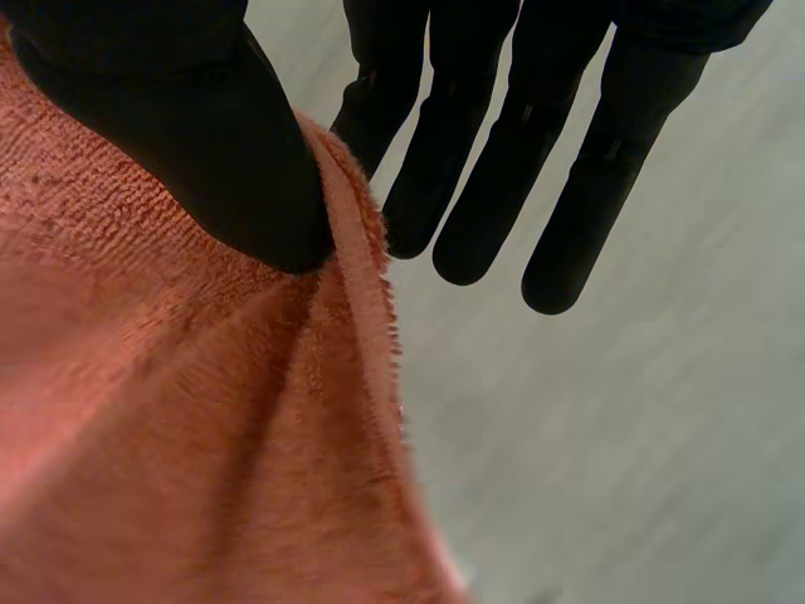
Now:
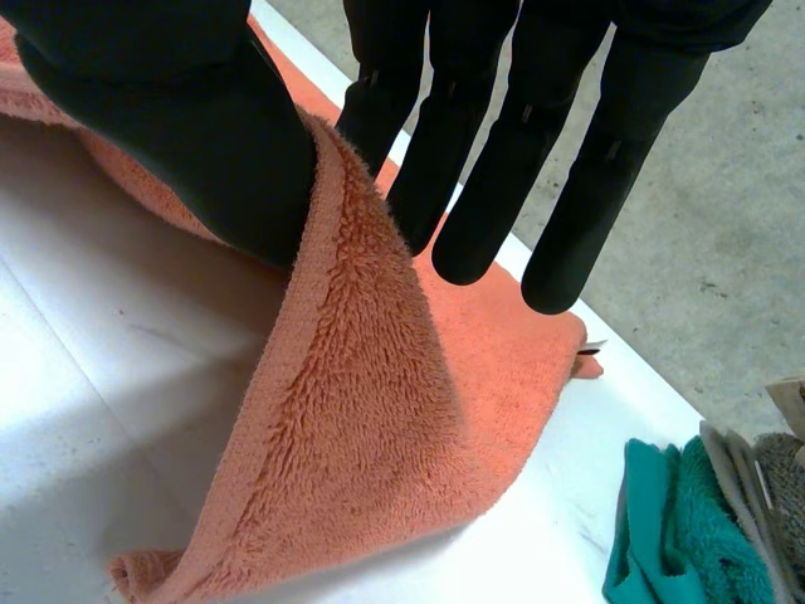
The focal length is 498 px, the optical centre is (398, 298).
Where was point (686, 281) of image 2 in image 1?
[429, 443]
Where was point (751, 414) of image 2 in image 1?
[501, 571]
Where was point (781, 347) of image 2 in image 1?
[515, 504]
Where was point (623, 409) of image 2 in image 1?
out of view
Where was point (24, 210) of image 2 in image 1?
out of view
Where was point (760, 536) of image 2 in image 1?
out of view
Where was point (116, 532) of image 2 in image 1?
out of view
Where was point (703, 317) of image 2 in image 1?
[448, 478]
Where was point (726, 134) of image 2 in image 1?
[443, 306]
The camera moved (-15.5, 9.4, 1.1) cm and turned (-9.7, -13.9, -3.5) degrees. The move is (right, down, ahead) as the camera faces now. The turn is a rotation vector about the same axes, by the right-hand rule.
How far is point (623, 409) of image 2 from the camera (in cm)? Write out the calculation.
In image 1: out of view, so can't triangulate
Estimated depth ≈ 40.7 cm
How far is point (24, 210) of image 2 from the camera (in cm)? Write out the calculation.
In image 1: out of view, so can't triangulate
Estimated depth ≈ 17.9 cm
